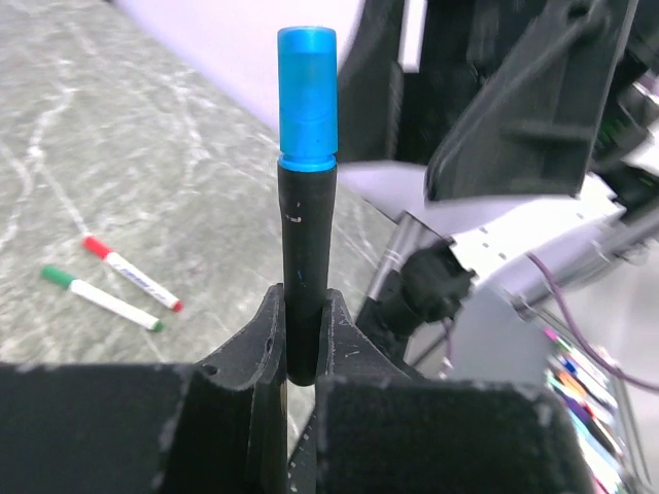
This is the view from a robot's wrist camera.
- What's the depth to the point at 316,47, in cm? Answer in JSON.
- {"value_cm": 9.5}
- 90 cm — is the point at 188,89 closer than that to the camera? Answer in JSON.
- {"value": true}
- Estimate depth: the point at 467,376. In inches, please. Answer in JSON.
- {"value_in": 23.5}
